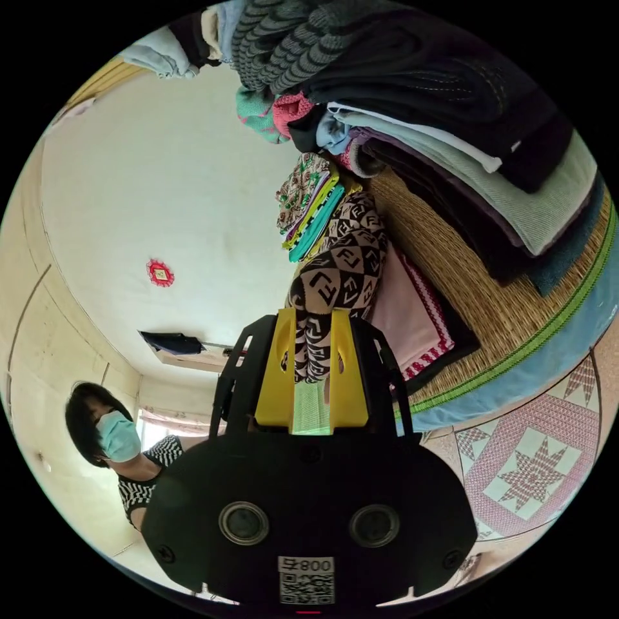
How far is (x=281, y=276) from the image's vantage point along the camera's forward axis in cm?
128.4

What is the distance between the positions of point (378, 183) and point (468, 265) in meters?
0.351

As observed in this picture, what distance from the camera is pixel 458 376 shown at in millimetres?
196

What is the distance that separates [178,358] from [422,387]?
3448mm

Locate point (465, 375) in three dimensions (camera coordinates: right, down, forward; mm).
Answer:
(215, 81, 187)

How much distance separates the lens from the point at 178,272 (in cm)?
113.0

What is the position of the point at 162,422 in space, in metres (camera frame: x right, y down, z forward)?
(-3.248, 2.324, 2.756)

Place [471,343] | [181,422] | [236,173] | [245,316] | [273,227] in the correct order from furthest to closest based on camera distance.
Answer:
1. [181,422]
2. [245,316]
3. [273,227]
4. [236,173]
5. [471,343]

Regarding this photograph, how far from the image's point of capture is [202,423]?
9.680 feet

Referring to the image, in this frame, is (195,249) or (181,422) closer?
(195,249)

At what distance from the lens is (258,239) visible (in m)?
1.022

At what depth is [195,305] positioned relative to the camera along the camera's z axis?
4.750 ft

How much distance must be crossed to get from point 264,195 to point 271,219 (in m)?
0.151

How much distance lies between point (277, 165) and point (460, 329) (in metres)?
0.976

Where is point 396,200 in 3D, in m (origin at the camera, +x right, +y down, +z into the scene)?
(0.199, -0.265, 0.334)

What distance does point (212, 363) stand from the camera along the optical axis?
9.311ft

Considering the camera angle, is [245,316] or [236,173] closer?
[236,173]

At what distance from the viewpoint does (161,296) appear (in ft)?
4.259

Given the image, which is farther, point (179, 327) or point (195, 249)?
point (179, 327)

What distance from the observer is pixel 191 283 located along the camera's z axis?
1237mm

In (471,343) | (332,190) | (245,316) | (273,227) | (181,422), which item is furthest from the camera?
(181,422)

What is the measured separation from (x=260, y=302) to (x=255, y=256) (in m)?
0.464

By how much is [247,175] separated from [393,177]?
2.419 feet
